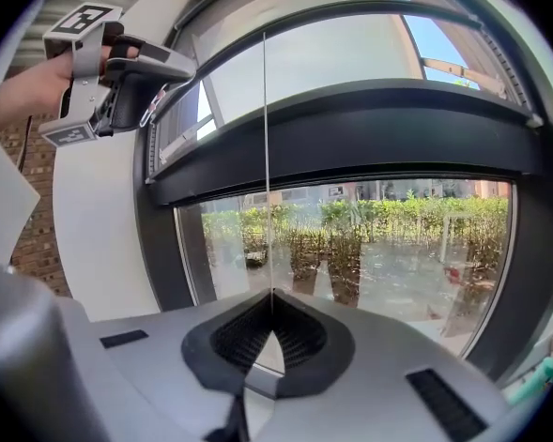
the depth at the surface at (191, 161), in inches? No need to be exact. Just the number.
9
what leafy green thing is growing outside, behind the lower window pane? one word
hedge
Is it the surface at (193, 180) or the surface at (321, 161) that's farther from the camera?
surface at (193, 180)
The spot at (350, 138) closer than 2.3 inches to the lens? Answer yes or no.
No.
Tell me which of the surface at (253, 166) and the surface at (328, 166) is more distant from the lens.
surface at (253, 166)
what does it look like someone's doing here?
it looks like someone is using hand-held grippers to handle a thin cord by a window.
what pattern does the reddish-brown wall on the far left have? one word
brick
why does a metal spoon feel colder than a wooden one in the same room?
metal conducts heat away from your hand faster than wood does.
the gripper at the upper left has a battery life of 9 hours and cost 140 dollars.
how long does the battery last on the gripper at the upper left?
its battery lasts 9 hours.
